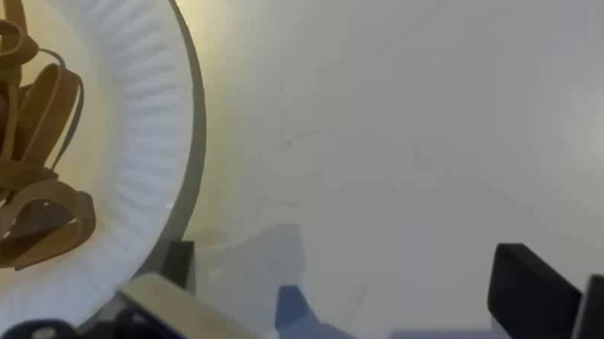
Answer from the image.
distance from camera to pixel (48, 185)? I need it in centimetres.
23.4 centimetres
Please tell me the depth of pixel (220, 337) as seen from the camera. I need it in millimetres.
95 millimetres
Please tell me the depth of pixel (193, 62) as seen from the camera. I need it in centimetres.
24.5 centimetres
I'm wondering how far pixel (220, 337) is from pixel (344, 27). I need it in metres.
0.183 metres
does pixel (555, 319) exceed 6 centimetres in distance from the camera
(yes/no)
yes
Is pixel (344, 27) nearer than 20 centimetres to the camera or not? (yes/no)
no
